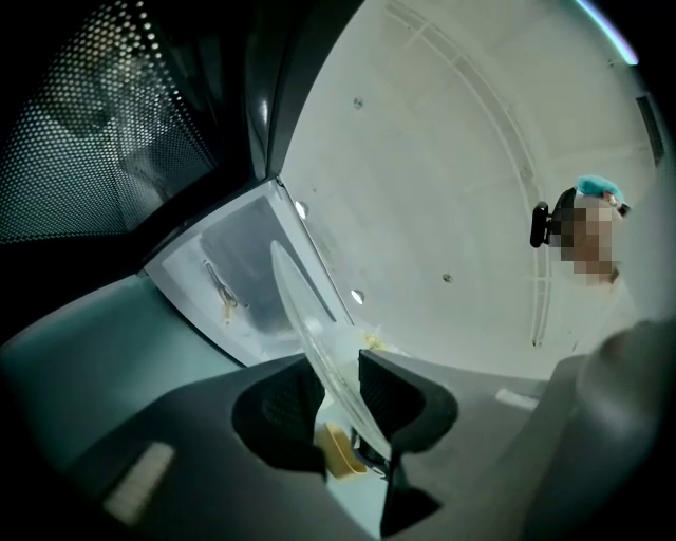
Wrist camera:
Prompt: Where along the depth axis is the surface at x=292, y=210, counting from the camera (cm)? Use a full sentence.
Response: The picture puts the surface at x=292, y=210 at a depth of 21.7 centimetres.

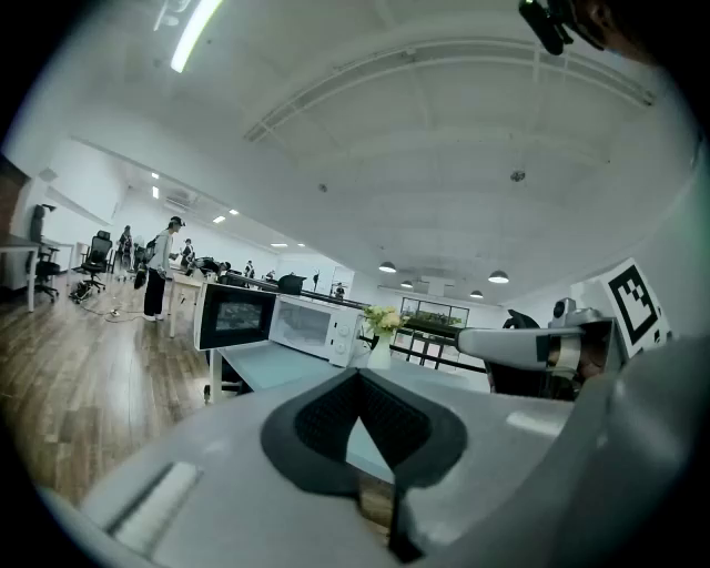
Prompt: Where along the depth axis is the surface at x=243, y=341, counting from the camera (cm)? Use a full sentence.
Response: The picture puts the surface at x=243, y=341 at a depth of 60.0 centimetres.

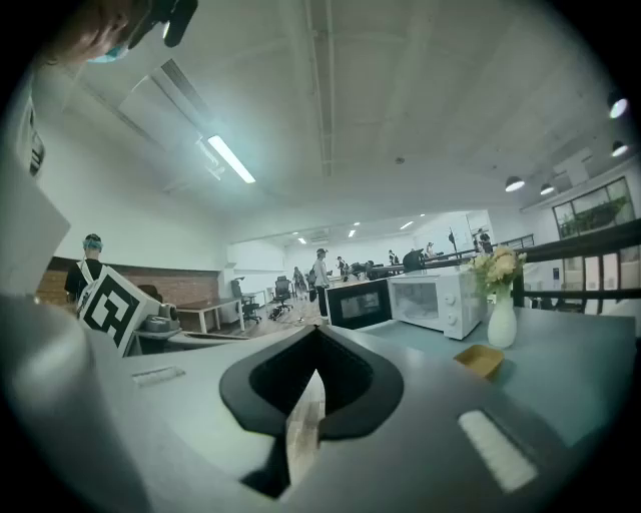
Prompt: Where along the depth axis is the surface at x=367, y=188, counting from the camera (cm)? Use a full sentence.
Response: The picture puts the surface at x=367, y=188 at a depth of 303.7 centimetres.

